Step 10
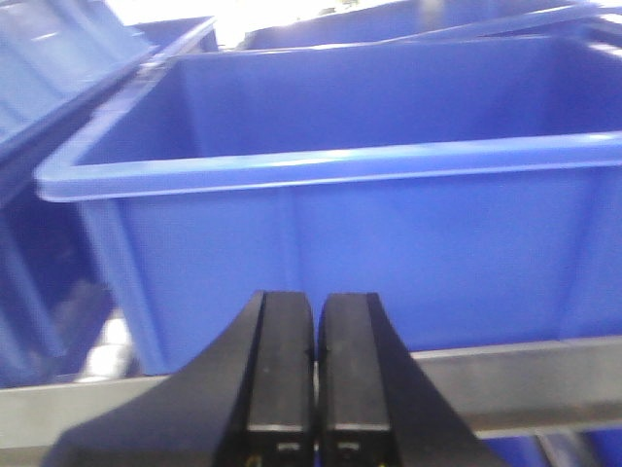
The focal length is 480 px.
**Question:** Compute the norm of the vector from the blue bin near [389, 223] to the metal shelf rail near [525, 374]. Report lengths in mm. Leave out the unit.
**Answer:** 167

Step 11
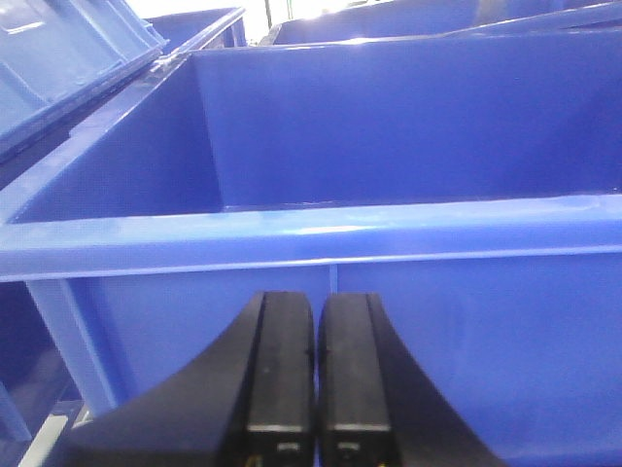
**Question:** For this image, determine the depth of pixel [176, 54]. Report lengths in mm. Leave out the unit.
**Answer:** 516

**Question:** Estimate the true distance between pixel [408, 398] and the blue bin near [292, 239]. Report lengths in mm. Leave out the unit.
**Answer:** 94

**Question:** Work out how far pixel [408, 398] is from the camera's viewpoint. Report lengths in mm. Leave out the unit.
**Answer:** 79

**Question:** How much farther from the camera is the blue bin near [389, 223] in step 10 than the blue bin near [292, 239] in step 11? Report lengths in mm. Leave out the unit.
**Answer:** 129

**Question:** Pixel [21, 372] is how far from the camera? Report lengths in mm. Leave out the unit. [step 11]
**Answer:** 287

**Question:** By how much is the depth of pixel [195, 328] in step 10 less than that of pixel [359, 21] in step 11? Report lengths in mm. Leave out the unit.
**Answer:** 521

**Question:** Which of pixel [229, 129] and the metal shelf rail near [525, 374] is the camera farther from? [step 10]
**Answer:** pixel [229, 129]

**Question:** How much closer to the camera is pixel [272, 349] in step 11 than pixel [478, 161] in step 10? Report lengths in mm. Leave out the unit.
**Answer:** 172

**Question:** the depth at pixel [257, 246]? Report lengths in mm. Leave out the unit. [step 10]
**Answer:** 301

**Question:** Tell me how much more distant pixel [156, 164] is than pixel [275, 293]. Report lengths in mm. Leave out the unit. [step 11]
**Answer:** 236

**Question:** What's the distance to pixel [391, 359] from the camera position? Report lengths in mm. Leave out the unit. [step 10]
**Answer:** 94

